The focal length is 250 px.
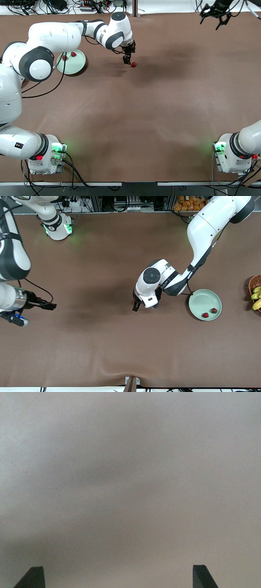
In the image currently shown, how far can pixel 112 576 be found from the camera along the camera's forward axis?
0.506 metres

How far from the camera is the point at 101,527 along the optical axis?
18.18 inches

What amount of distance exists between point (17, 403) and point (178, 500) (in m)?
0.298

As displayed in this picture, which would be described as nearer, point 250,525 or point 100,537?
point 250,525

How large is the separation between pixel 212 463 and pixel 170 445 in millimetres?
71

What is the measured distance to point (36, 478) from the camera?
43.6 centimetres

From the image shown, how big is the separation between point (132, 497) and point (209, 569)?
0.201 metres

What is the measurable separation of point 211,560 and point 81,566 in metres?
0.250

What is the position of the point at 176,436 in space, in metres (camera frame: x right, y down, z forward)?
(0.069, -0.081, 0.377)

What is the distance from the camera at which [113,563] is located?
49.2cm

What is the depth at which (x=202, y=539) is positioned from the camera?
1.461 feet

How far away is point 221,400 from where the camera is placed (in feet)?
1.139

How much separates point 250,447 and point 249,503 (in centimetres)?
9.3

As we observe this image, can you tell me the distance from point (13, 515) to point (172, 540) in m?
0.297

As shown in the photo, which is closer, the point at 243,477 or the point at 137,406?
the point at 137,406

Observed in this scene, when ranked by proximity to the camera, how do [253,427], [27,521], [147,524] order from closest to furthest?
[253,427], [147,524], [27,521]

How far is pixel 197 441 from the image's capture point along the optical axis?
0.376m

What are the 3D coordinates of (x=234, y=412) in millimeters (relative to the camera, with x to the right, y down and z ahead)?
(149, -111, 352)

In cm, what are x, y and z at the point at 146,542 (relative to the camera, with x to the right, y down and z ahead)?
(3.0, 9.6, 46.4)

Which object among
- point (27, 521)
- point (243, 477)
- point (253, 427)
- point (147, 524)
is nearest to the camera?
point (253, 427)

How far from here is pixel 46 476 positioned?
433mm

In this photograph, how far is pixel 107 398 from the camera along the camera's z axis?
0.366m
